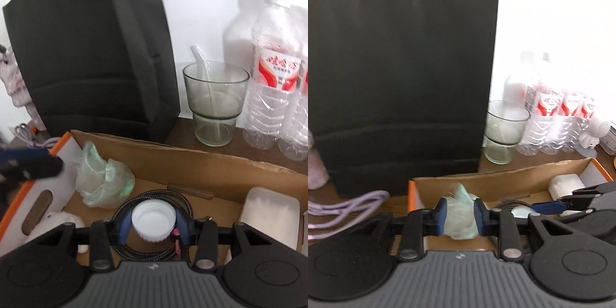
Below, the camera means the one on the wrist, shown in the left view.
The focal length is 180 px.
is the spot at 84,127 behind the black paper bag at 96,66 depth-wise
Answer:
Yes.
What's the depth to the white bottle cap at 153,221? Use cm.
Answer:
The camera is 12.2 centimeters from the white bottle cap at 153,221.
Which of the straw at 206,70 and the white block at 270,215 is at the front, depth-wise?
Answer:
The closer one is the white block.
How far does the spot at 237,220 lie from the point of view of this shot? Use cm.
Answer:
Close to 16.5 centimeters.
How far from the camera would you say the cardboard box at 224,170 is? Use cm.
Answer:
15.0 centimeters or so.
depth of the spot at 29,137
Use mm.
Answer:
I'd estimate 351 millimeters.
